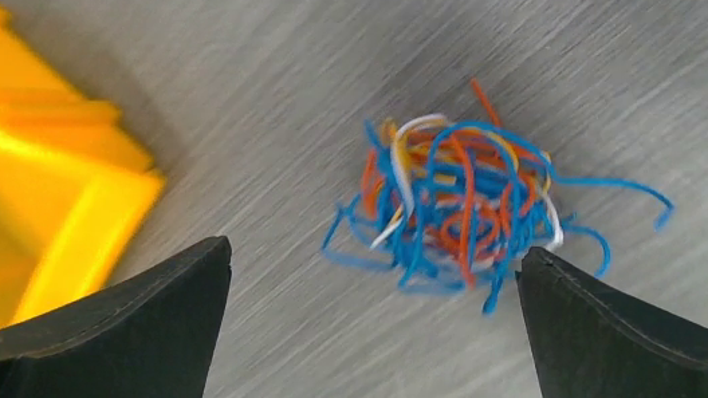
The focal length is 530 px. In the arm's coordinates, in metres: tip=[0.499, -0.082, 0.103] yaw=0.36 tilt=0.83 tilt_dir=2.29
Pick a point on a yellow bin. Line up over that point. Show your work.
Yellow bin: at (52, 188)
Going straight down, the gripper lands at: (430, 223)
Gap right in the image ~ -0.220 m
Gap up in the image ~ 0.005 m
Image right, in the arm's axes = (cos(yaw), sin(yaw)) = (cos(0.36), sin(0.36)) = (0.936, 0.352)
Image up, in the arm's axes = (-sin(yaw), cos(yaw)) = (-0.352, 0.936)
Move = gap right * image right + gap up * image up = -0.220 * (0.936, 0.352) + 0.005 * (-0.352, 0.936) = (-0.208, -0.073) m
New position = tip + move = (0.499, -0.082) + (-0.208, -0.073) = (0.291, -0.155) m
Distance to move = sqrt((-0.208)**2 + (-0.073)**2) = 0.220 m
Already lined up (within 0.02 m)? 0.220 >= 0.02, so no
